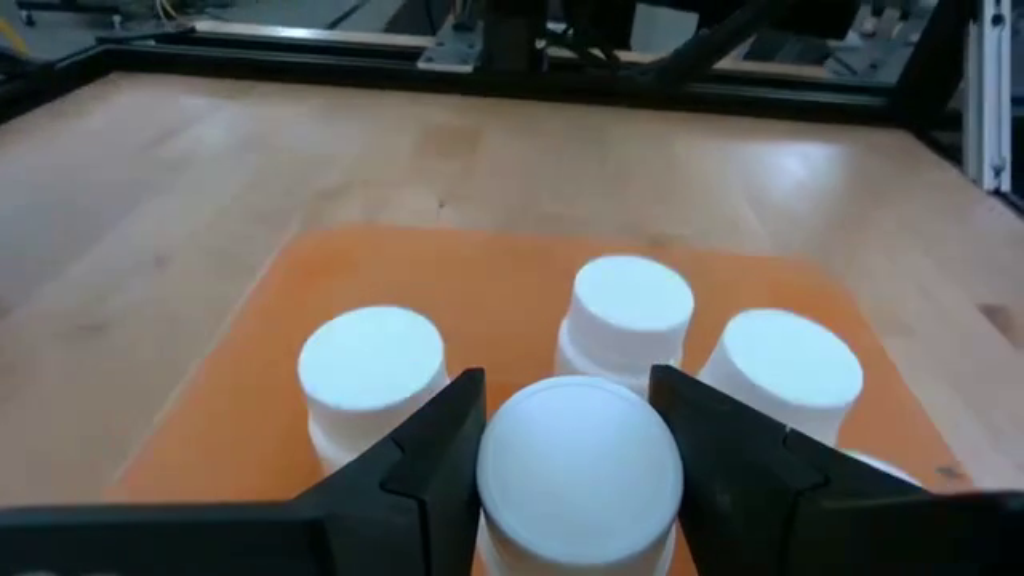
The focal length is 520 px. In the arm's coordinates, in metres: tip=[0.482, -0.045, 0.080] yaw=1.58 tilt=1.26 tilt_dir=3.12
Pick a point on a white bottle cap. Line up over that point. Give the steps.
White bottle cap: pixel (578, 463)
Where the gripper would land: (531, 563)
Gap right in the picture ≈ -0.001 m
Gap up in the picture ≈ -0.026 m, ignoring height (the point only appears above the landing spot because of the viewpoint)
Picture right, in the arm's axes = (cos(yaw), sin(yaw)) = (cos(1.58), sin(1.58)) = (-0.009, 1.000)
Picture up, in the arm's axes = (-sin(yaw), cos(yaw)) = (-1.000, -0.009)
Move = gap right · picture right + gap up · picture up = -0.001 · (-0.009, 1.000) + (-0.026) · (-1.000, -0.009) = (0.026, -0.001) m
Goal = tip + move = (0.482, -0.045) + (0.026, -0.001) = (0.508, -0.046) m
Length of the move = √(0.026² + (-0.001)²) = 0.026 m
Lined up to begin with (within 0.02 m)? 0.026 ≥ 0.02, so no
